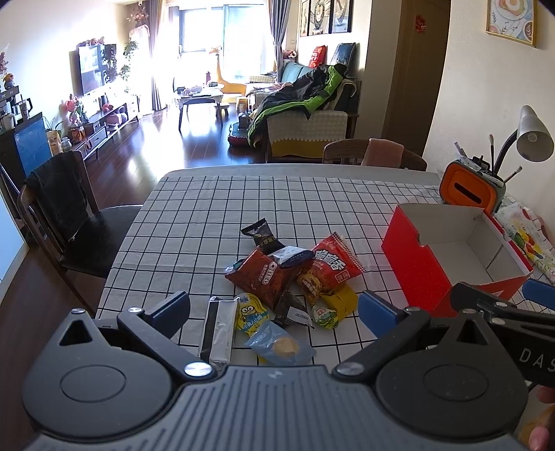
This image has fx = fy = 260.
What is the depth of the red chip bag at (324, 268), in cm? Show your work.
Real size ≈ 10.8 cm
Endpoints: (300, 286), (351, 250)
Size in pixels = √((351 - 300)² + (286 - 250)²) = 62 px
Distance from the camera = focal length · real size / size in pixels = 260 · 10.8 / 62 = 45.3 cm
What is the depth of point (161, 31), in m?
3.232
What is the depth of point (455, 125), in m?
1.031
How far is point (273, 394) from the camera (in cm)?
5.1
